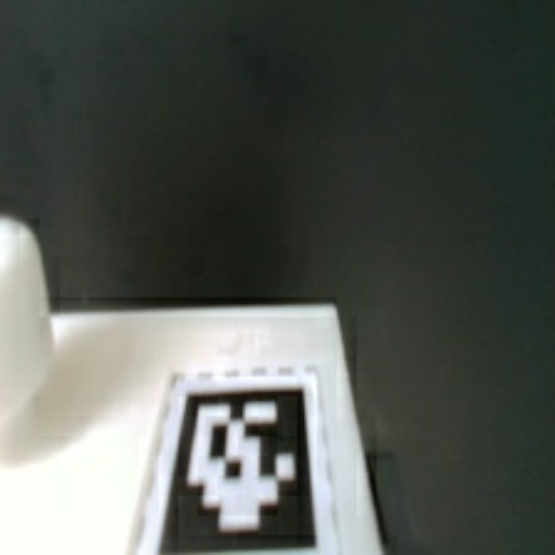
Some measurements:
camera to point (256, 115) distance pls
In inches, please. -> Looks like 4.8 inches.
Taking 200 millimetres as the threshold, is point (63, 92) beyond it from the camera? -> No.
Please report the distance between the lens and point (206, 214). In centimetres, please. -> 13.0 centimetres, roughly.
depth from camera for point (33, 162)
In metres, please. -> Looks like 0.127 metres.
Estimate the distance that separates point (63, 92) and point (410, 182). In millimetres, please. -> Roughly 110 millimetres.
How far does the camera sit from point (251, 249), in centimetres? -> Approximately 13.2 centimetres.
